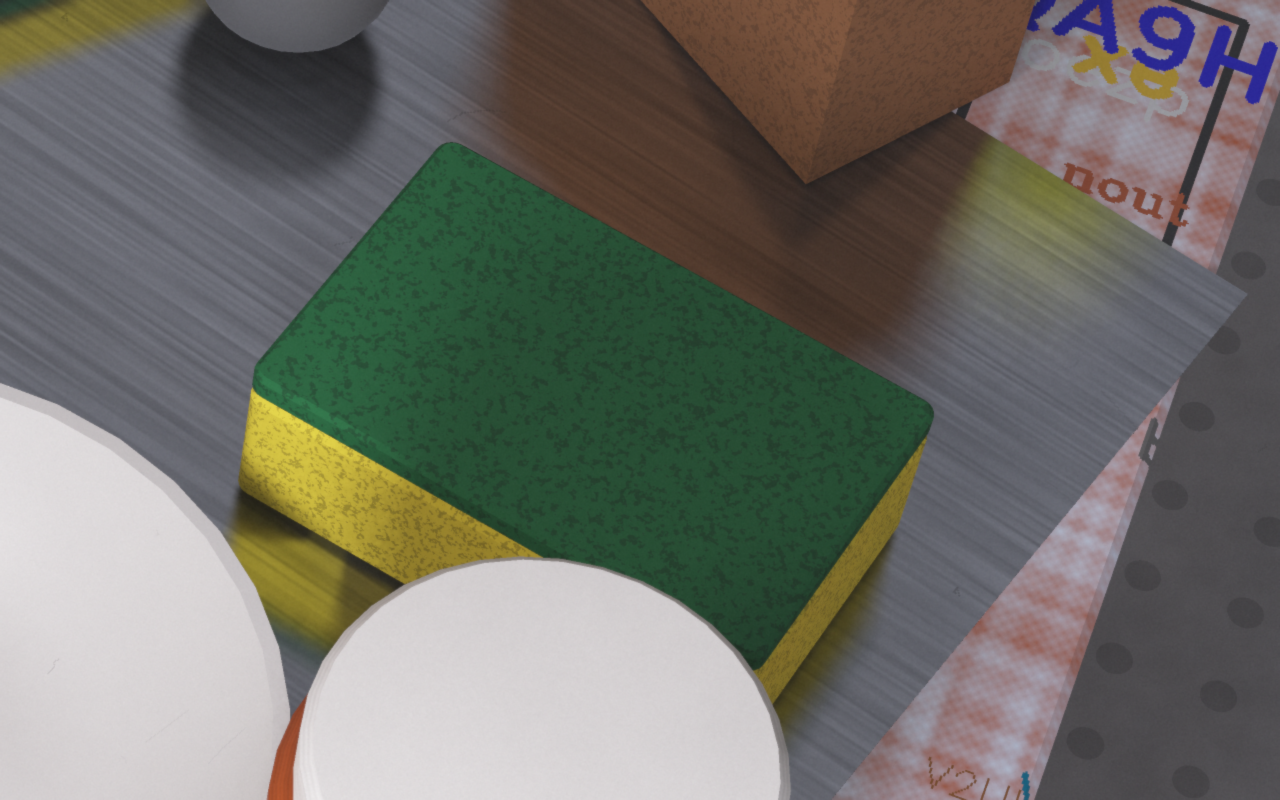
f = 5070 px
Depth estimate for the sponge at (577, 416), please. Measure in centimetres. No need to be exact. Format: JSON
Answer:
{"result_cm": 93}
Quick sanity check: pixel (477, 208) more than 190 cm out from the camera? Format: JSON
Answer:
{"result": false}
What's the camera depth reading for pixel (346, 299) in centimetres? No need to be exact. Format: JSON
Answer:
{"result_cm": 94}
Give me the depth of pixel (846, 173). Measure in centimetres. No need to be exact. Format: JSON
Answer:
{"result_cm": 103}
distance from camera to pixel (786, 672) in centimetres? No need to be exact. Format: JSON
Answer:
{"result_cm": 94}
Can you tell how far pixel (432, 558) is from the camera in centimetres? No need to be exact. Format: JSON
Answer:
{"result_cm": 94}
